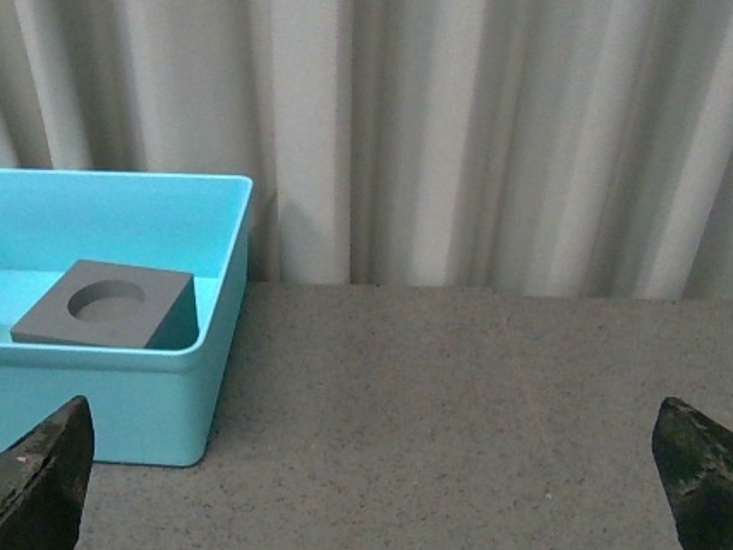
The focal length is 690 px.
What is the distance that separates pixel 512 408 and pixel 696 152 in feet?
0.931

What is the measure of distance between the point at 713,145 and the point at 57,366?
1.762ft

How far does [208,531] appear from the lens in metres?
0.389

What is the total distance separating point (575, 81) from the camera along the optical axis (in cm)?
56.7

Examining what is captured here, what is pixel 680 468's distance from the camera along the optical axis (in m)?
0.098

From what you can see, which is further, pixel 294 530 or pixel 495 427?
pixel 495 427

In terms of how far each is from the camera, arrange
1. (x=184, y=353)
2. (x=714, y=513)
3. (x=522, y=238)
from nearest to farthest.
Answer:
(x=714, y=513), (x=184, y=353), (x=522, y=238)

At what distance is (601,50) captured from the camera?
541 millimetres

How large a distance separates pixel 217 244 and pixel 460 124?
23.2 centimetres

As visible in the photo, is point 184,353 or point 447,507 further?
point 447,507

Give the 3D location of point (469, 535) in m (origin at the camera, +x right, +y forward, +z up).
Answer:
(0.058, 0.402, -0.150)

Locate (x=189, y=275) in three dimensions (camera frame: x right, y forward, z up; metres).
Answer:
(-0.124, 0.471, -0.001)

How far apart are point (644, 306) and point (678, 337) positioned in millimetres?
46

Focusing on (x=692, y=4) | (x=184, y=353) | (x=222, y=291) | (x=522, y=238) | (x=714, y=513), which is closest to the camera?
(x=714, y=513)

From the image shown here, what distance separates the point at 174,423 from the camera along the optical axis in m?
0.402

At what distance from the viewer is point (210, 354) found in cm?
41.8

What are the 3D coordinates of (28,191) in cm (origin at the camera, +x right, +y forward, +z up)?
(-29.2, 56.4, 7.2)

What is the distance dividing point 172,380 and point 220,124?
0.268m

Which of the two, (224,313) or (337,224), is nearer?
(224,313)

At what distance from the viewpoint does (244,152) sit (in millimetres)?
592

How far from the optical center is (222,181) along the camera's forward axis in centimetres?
56.7

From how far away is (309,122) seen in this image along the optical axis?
54.8cm

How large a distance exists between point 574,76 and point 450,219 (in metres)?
0.152
